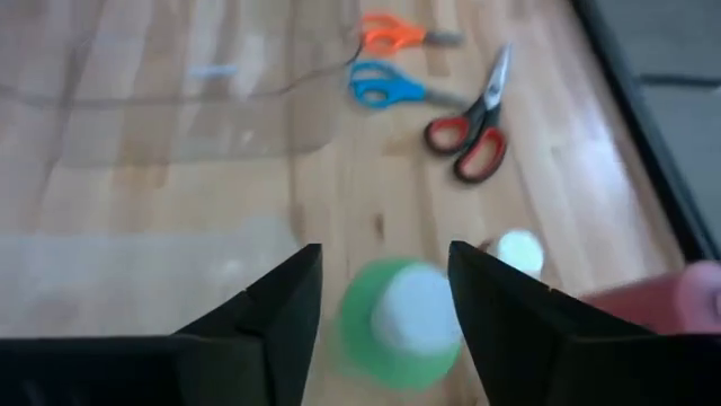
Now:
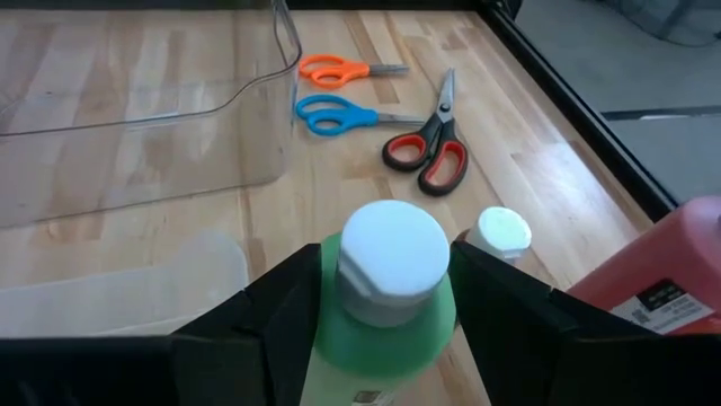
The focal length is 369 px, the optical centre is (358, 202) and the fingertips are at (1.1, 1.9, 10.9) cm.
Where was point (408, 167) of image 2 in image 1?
[446, 151]
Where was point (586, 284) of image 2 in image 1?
[592, 301]
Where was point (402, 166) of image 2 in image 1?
[440, 149]
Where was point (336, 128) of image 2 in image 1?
[382, 100]
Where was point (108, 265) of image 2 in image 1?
[173, 215]
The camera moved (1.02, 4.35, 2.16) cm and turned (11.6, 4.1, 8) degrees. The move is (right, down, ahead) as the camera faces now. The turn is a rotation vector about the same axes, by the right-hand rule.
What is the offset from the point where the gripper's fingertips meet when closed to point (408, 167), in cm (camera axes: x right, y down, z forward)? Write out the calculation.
Same point in image 1: (446, 151)
Lens distortion: small
With the camera's turn undone = (446, 151) rotated by (-11.6, -4.1, -8) degrees = (415, 216)
Parallax in y = 216 - 167 = 49 px
Pixels from centre = 216 - 202 = 14 px
Depth = (focal length · move down - pixels from centre · move ahead) / parallax = (369 · 4.35 - 14 · 2.16) / 49 = (1605.15 - 30.24) / 49 = 1574.91 / 49 = 32.1 cm
Right of the camera = (x - centre x) · depth / focal length = (408 - 358) · 32.1 / 369 = 4.3 cm
Down from the camera = (y - centre y) · depth / focal length = (167 - 202) · 32.1 / 369 = -3.0 cm
Offset = (right, down, depth) - fingertips = (4.3, -3.0, 32.1) - (1.1, 1.9, 10.9) = (3.2, -4.9, 21.2) cm
Between the fingers? no
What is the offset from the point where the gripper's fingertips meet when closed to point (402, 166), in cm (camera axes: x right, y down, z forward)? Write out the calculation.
Same point in image 1: (440, 149)
Lens distortion: small
With the camera's turn undone = (440, 149) rotated by (-11.6, -4.1, -8) degrees = (409, 215)
Parallax in y = 215 - 166 = 49 px
Pixels from centre = 215 - 202 = 13 px
Depth = (focal length · move down - pixels from centre · move ahead) / parallax = (369 · 4.35 - 13 · 2.16) / 49 = (1605.15 - 28.08) / 49 = 1577.07 / 49 = 32.2 cm
Right of the camera = (x - centre x) · depth / focal length = (402 - 358) · 32.2 / 369 = 3.8 cm
Down from the camera = (y - centre y) · depth / focal length = (166 - 202) · 32.2 / 369 = -3.1 cm
Offset = (right, down, depth) - fingertips = (3.8, -3.1, 32.2) - (1.1, 1.9, 10.9) = (2.7, -5.0, 21.3) cm
Between the fingers? no
